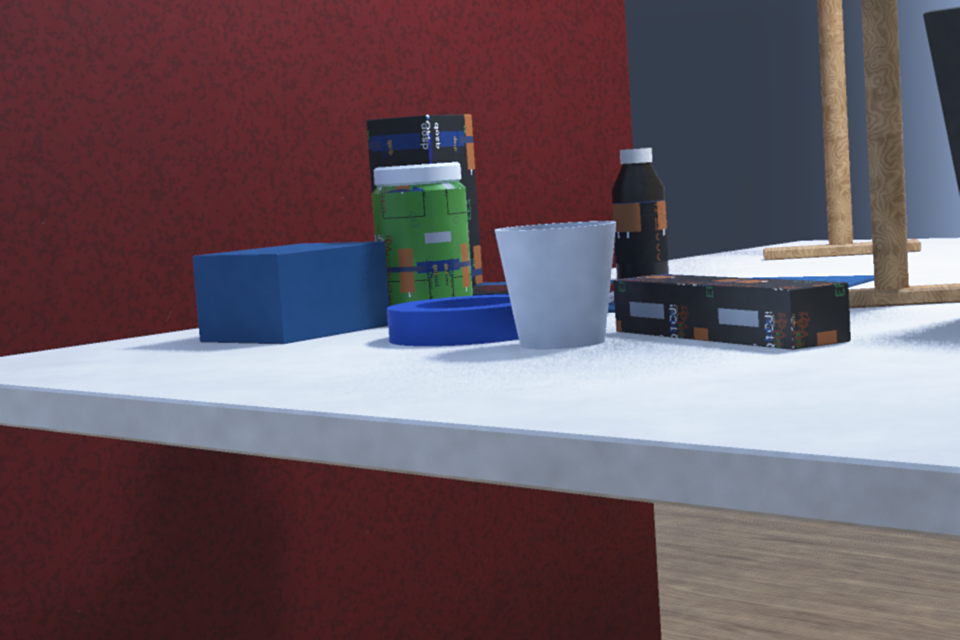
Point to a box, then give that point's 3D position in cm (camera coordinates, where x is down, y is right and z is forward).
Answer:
(735, 310), at (-0.6, 15.8, 104.3)

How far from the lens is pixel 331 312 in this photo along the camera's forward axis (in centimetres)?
126.9

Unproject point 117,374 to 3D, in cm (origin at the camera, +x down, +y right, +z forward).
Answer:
(3.6, -23.9, 111.0)

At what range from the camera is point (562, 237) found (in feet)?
3.504

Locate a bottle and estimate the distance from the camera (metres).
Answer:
(639, 217), 1.578 metres

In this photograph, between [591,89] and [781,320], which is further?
[591,89]

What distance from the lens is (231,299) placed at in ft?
4.139

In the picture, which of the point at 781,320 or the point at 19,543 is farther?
the point at 19,543

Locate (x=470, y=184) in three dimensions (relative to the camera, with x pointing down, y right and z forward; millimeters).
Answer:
(-133, -9, 1648)

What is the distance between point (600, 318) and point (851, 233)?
0.728m

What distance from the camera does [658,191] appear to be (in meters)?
1.583

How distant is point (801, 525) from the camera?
358.0 centimetres

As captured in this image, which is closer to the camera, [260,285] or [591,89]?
[260,285]

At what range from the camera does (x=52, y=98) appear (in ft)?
5.282

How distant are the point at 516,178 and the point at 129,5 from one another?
0.581m

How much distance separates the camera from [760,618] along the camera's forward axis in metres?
2.904

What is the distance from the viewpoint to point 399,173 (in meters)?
1.304

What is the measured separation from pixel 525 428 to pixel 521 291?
318mm

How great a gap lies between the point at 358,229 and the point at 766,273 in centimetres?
51.0
